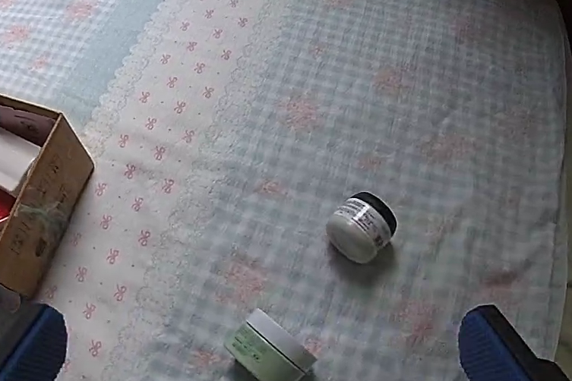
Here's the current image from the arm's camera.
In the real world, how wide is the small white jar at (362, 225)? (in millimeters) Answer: 59 mm
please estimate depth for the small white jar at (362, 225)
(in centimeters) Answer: 40.2 cm
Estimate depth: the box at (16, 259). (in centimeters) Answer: 38.5 cm
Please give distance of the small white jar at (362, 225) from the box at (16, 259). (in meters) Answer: 0.315 m
